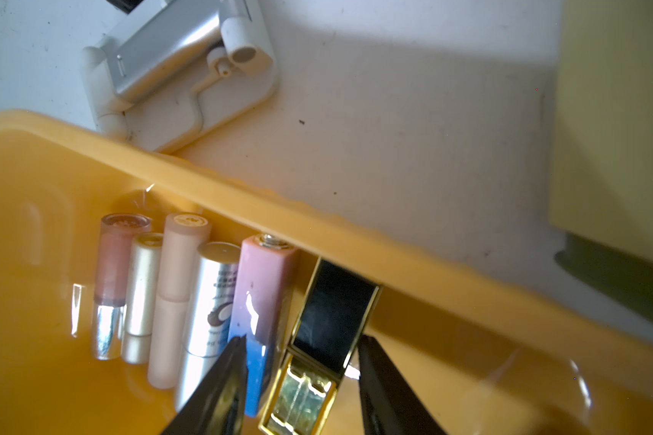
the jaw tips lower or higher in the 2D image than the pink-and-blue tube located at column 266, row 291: Lower.
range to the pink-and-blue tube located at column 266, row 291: 0.101 metres.
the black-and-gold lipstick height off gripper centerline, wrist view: Up: 0.009 metres.
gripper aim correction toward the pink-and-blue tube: Left: 0.013 metres, then up: 0.014 metres.
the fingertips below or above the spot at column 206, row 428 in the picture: Above.
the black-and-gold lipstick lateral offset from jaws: Right: 0.011 metres.
